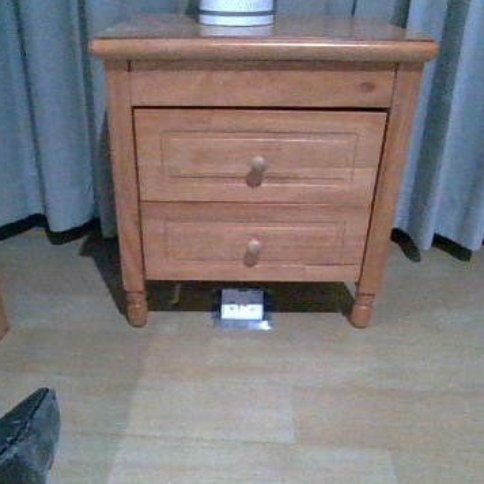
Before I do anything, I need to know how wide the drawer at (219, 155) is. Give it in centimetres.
14.0 centimetres
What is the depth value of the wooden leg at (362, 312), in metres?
0.988 metres
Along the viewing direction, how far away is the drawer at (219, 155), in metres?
0.852 metres
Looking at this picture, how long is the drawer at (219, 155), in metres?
0.379 metres
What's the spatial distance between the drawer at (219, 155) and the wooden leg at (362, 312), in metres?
0.384 metres
